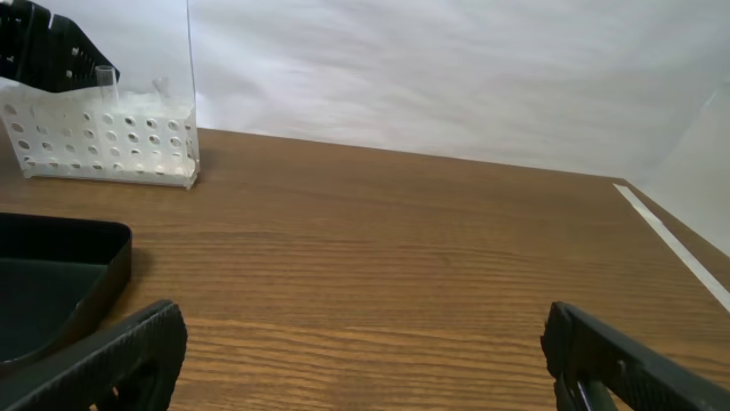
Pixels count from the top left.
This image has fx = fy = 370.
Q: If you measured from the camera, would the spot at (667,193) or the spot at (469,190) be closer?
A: spot at (469,190)
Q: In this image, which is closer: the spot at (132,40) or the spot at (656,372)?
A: spot at (656,372)
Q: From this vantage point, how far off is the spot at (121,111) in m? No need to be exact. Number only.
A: 0.40
